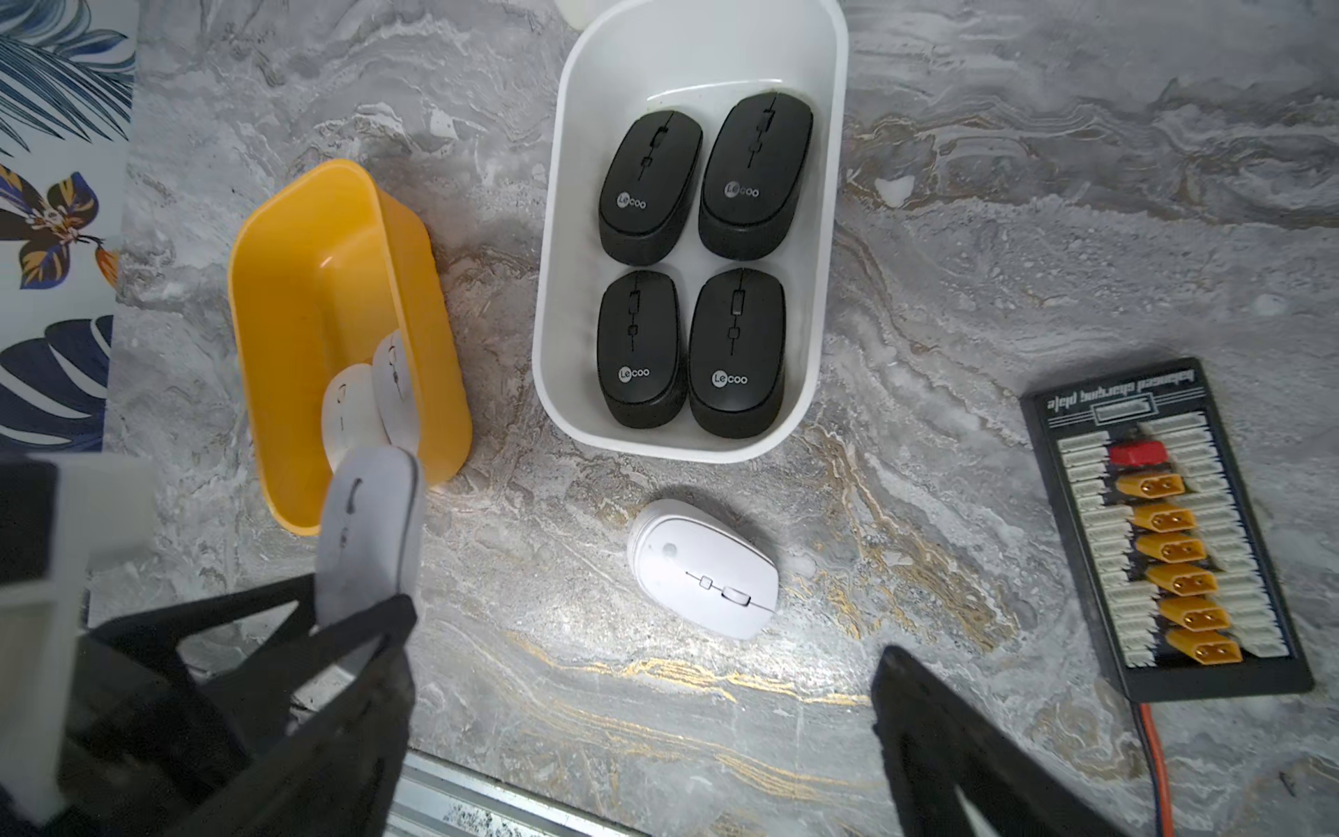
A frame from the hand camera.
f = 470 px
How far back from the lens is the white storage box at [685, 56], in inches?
11.9 in.
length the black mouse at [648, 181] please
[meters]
0.099 m.
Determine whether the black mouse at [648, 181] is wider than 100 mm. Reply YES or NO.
NO.
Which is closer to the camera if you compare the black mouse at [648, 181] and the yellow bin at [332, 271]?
The black mouse.
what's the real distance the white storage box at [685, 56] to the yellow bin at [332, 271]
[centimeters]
34.8 cm.
